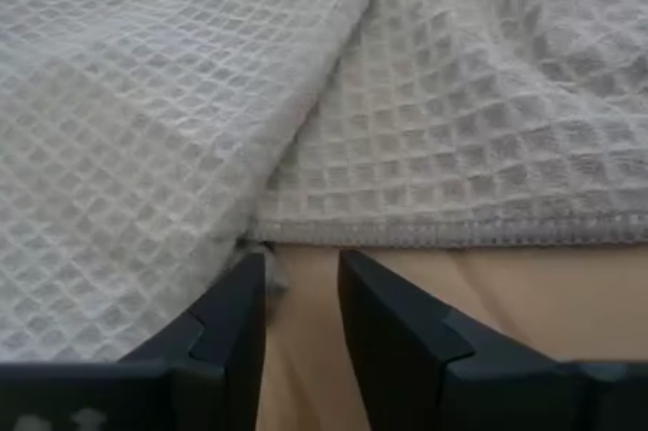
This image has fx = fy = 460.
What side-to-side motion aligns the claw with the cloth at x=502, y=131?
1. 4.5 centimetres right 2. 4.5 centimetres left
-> 1. 4.5 centimetres right
